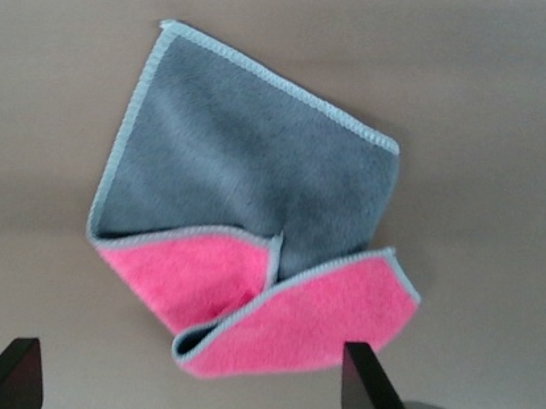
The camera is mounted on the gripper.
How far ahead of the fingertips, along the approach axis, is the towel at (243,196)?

0.116 metres

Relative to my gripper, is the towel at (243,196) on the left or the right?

right

